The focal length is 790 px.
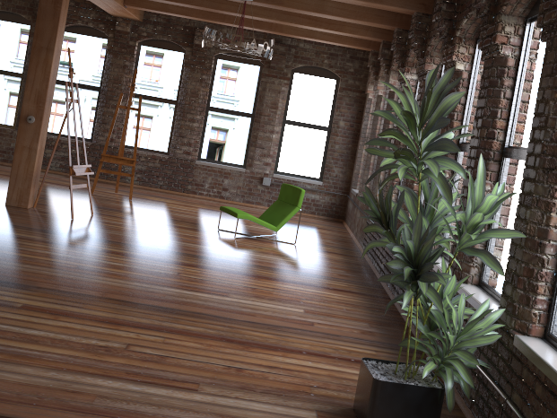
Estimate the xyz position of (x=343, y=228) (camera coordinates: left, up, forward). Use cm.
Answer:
(-117, -34, 1422)

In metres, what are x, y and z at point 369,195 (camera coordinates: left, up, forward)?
(-0.52, 0.08, 4.54)

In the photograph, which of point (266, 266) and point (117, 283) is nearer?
point (117, 283)

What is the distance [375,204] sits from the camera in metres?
4.58

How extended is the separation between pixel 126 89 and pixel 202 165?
6.67 ft

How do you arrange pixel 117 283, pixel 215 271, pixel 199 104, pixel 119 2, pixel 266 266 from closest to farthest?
pixel 117 283 < pixel 215 271 < pixel 266 266 < pixel 119 2 < pixel 199 104

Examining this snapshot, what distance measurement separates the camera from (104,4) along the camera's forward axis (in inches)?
516

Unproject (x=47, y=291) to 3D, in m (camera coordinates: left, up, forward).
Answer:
(1.82, -0.65, 6.42)

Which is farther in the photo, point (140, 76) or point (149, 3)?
point (140, 76)

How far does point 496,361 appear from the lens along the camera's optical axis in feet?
15.4

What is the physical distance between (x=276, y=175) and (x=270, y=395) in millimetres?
10425

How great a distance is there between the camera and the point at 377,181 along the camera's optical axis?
462 inches

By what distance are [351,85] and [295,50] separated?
4.09 feet

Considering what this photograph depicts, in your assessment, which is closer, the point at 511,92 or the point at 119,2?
the point at 511,92

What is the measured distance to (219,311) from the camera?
6.71m

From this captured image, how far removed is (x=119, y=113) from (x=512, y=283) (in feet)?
37.9

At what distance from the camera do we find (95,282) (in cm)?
703

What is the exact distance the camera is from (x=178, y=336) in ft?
19.0

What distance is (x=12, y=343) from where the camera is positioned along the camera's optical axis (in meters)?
5.05

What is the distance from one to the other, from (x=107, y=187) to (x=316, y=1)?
5.90 meters

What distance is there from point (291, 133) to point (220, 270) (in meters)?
7.15

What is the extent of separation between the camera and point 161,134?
15246 millimetres

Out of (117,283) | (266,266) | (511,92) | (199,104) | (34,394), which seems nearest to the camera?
(34,394)
